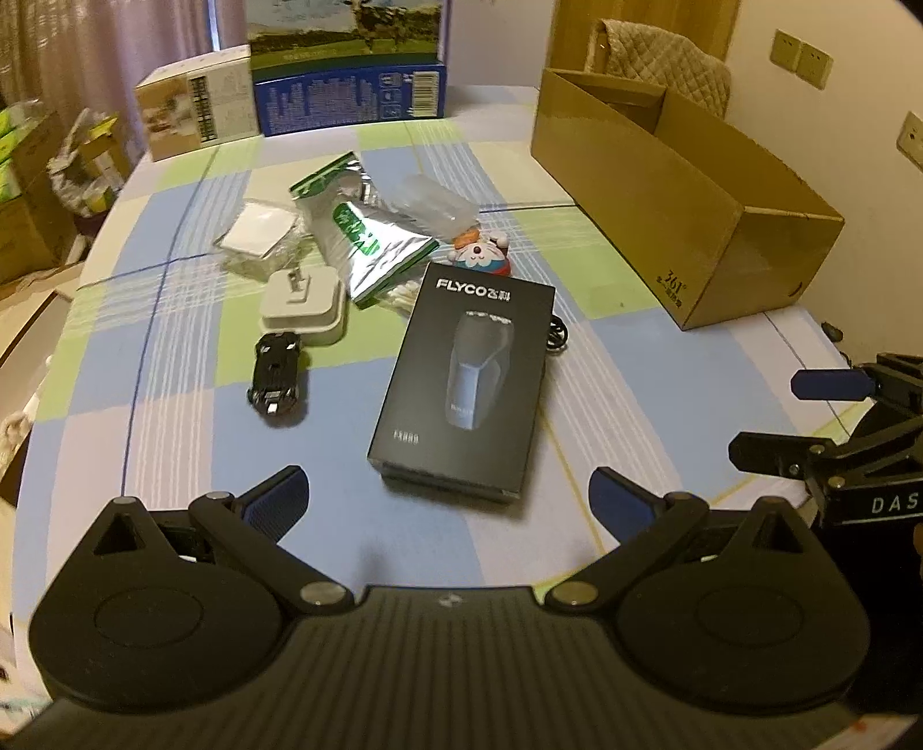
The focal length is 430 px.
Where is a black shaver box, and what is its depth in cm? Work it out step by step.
Pixel: (456, 420)
Edge pixels: (394, 366), (539, 396)
Apparent size = √((539 − 394)² + (396 − 366)²) = 148 px
True size ≈ 7.8 cm
Depth = focal length × true size / apparent size = 430 × 7.8 / 148 = 22.7 cm
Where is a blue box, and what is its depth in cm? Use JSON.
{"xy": [386, 92], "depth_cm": 53.2}
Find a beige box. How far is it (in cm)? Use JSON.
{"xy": [719, 227], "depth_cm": 26.6}
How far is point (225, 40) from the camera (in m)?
1.02
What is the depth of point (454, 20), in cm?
113.0
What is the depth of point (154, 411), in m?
0.26
